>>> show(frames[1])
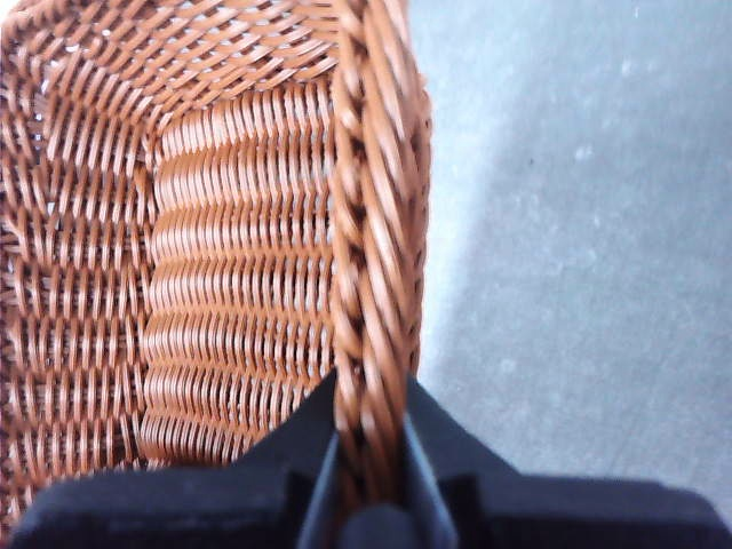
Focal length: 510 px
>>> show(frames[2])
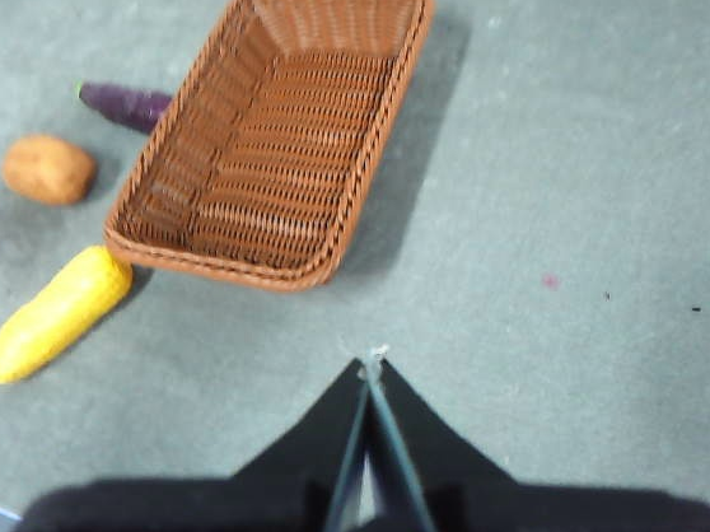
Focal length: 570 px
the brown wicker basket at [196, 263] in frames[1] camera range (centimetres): 23.6
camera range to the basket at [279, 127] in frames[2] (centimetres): 51.4
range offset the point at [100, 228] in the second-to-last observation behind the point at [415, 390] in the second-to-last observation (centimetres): 13.8
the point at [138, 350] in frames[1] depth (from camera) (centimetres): 25.1
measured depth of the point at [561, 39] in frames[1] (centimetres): 47.4
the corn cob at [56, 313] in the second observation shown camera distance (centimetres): 44.3
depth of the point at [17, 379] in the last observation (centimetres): 46.8
